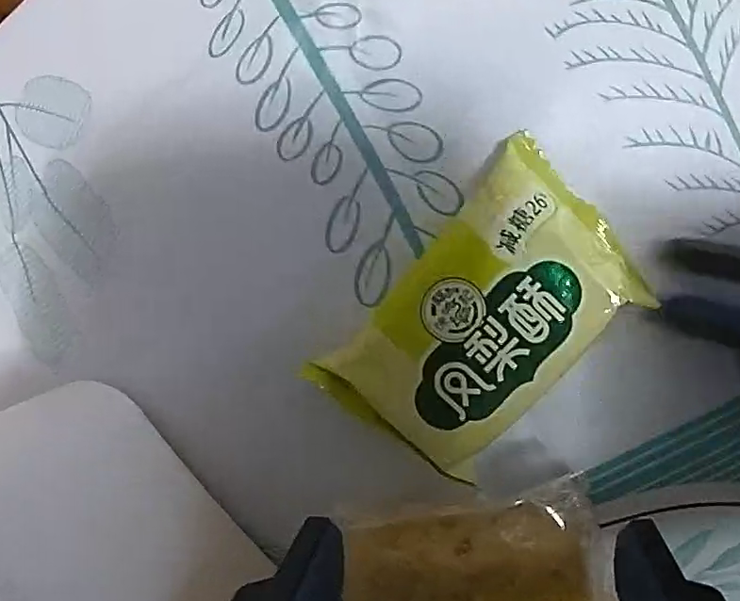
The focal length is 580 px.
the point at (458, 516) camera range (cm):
13.2
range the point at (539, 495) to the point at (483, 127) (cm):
8.9
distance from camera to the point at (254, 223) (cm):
13.7
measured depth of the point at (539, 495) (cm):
13.4
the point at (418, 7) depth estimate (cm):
12.2
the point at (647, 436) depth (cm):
13.0
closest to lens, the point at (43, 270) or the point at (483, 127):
point at (483, 127)
